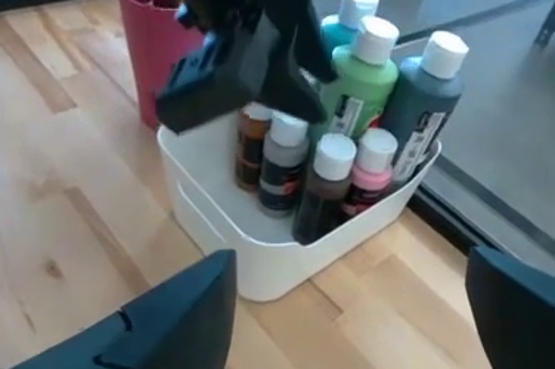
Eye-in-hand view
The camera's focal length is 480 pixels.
The white tray @ <290, 248> — how far ahead of the fingertips along the approach axis? In inches, please. Answer: 6.8 inches.
Starting from the current fingertip position, how should the arm move in the gripper frame to reach the magenta cup @ <167, 39>? In inches, please. Answer: Left 5.2 inches; up 1.3 inches; forward 12.2 inches.
Gripper aimed at the white tray @ <290, 248>, within 1 inch? Write 1 for yes and 0 for no. Answer: 0
